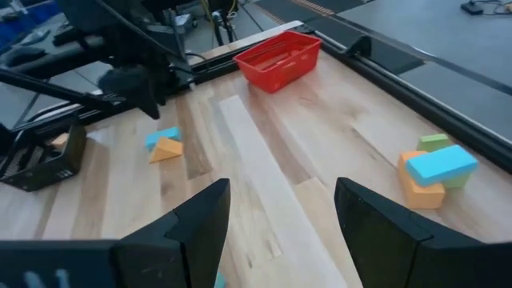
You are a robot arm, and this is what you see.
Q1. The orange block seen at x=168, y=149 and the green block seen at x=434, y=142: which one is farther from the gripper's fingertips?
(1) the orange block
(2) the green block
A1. (1)

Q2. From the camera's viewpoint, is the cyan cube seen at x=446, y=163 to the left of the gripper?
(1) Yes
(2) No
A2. (2)

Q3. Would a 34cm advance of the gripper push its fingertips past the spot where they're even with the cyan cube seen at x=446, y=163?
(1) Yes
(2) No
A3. (1)

